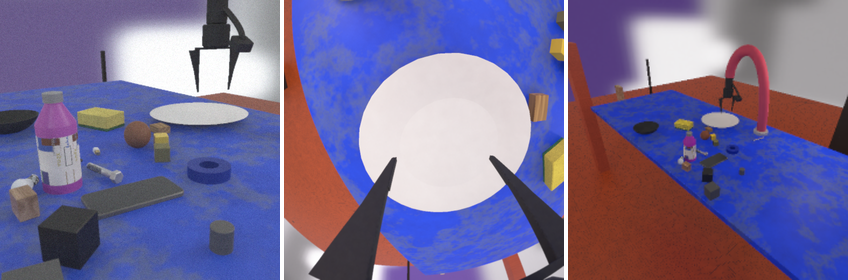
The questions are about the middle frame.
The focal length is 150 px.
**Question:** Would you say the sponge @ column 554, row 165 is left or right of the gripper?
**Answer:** right

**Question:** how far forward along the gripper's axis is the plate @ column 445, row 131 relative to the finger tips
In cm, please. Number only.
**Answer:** 8

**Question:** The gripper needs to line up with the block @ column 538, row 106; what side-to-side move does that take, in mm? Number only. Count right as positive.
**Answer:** +156

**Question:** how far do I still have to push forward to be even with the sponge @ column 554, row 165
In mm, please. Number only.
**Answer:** 44

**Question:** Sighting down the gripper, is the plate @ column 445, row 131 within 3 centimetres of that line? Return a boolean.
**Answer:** True

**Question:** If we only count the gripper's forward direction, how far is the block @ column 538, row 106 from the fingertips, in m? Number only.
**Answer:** 0.06

